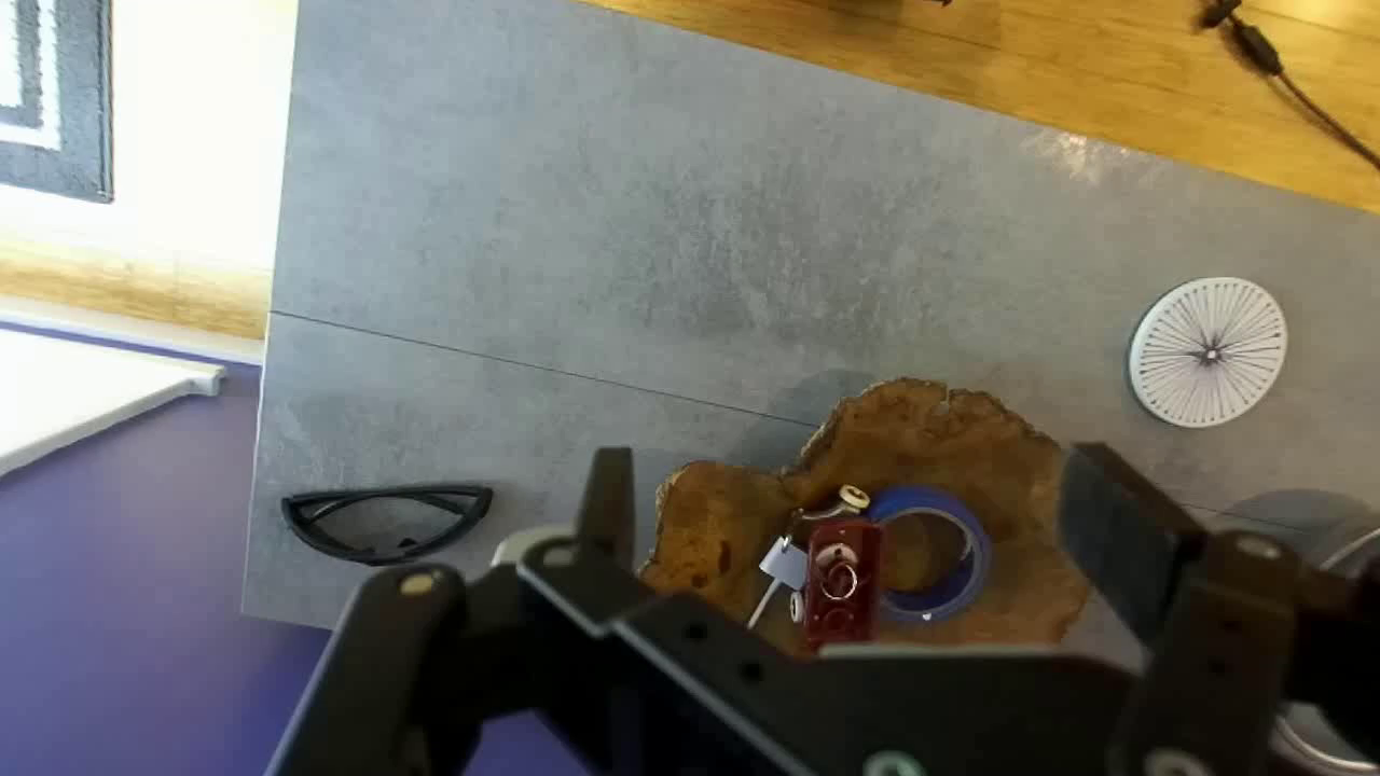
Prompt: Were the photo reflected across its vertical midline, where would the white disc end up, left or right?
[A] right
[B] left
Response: B

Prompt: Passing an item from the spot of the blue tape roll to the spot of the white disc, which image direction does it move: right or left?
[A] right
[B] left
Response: A

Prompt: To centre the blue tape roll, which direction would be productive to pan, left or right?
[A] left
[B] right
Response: B

